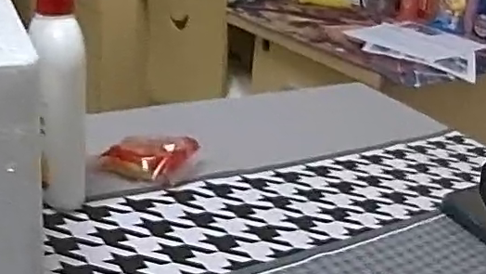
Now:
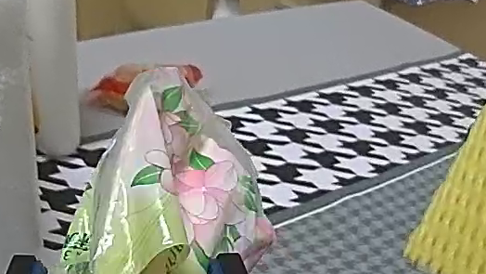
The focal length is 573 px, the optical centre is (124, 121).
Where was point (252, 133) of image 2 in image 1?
[240, 198]
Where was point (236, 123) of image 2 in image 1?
[226, 190]
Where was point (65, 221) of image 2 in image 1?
[67, 263]
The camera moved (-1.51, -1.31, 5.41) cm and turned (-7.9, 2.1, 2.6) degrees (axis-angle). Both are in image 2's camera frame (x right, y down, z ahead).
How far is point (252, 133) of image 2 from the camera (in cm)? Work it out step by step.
In image 1: (240, 198)
Lens distortion: small
Corrected for the turn = (240, 198) rotated by (7.9, -2.1, -2.6) degrees = (219, 114)
Disparity in x = 219 − 252 = -33 px
Pixels from centre = 219 − 124 = 95 px
Depth = (focal length × move right − pixels from centre × move ahead) / disparity = (573 × (-1.51) − 95 × 5.41) / (-33) = (-865.23 − 513.95) / (-33) = -1379.18 / (-33) = 41.8 cm
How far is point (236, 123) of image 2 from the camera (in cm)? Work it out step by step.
In image 1: (226, 190)
Lens distortion: small
Corrected for the turn = (226, 190) rotated by (7.9, -2.1, -2.6) degrees = (205, 106)
Disparity in x = 205 − 236 = -31 px
Pixels from centre = 205 − 124 = 81 px
Depth = (focal length × move right − pixels from centre × move ahead) / disparity = (573 × (-1.51) − 81 × 5.41) / (-31) = (-865.23 − 438.21) / (-31) = -1303.44 / (-31) = 42.0 cm
